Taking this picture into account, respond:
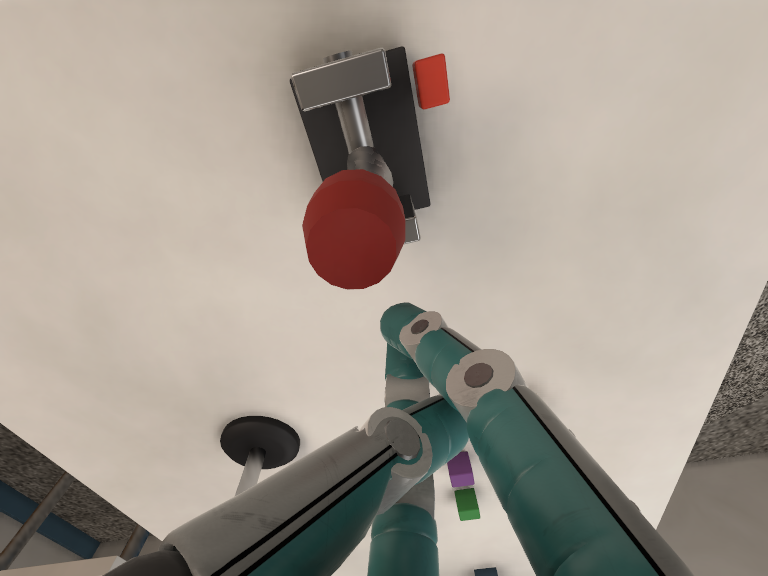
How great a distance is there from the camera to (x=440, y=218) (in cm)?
30.8

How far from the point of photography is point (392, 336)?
0.122m

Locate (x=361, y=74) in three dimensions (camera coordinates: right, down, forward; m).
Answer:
(-0.012, -0.109, 0.171)

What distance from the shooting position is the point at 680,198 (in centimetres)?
30.2

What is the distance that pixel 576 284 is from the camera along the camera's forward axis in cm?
34.9

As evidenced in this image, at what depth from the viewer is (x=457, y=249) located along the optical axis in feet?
1.066

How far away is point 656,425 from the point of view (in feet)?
1.577

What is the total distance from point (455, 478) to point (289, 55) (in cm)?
53.4

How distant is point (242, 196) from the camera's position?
294mm

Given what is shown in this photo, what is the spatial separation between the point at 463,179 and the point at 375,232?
21.7 centimetres

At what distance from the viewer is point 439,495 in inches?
22.67

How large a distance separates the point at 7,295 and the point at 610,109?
0.590 m

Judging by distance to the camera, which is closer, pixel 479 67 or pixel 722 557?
pixel 479 67

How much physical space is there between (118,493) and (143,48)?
25.96 inches

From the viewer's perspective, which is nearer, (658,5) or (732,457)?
(658,5)

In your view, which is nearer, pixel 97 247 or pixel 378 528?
pixel 378 528

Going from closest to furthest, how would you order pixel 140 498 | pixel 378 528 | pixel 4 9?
pixel 378 528 → pixel 4 9 → pixel 140 498

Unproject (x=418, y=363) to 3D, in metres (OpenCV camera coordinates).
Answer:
(0.011, 0.023, 0.104)

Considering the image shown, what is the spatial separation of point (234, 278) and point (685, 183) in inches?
16.82

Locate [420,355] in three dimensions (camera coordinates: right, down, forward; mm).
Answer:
(11, 21, 102)

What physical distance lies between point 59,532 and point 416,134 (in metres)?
3.312

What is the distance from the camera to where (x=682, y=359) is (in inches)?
16.16

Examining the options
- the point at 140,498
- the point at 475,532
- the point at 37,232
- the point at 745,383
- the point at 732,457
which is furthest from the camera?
the point at 732,457
